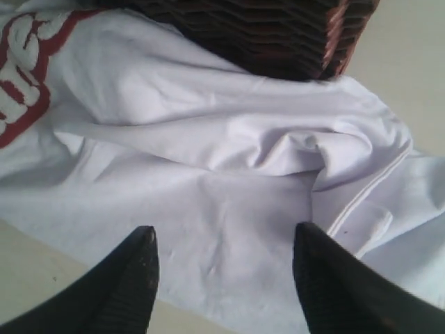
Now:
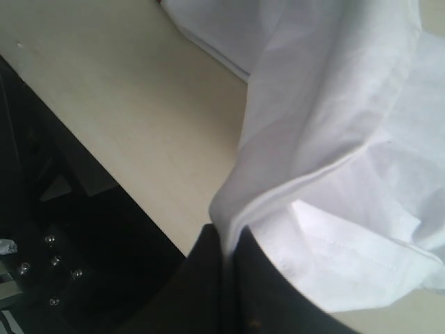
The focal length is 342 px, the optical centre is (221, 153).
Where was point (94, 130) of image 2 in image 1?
out of view
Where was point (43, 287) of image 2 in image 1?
out of view
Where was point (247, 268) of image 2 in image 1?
on the gripper
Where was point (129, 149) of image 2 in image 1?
out of view
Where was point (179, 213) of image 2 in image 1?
out of view
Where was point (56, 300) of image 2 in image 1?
out of view
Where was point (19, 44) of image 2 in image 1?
out of view
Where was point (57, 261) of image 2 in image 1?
out of view
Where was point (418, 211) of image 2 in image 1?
out of view
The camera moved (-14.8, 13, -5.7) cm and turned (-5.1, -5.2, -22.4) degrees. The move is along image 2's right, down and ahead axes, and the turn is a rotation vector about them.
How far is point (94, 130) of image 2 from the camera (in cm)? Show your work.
Match in image 1: out of view, so can't triangulate
Depth by eye ≈ 41.3 cm
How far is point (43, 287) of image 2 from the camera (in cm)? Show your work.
Match in image 1: out of view, so can't triangulate
Depth by eye ≈ 37.9 cm
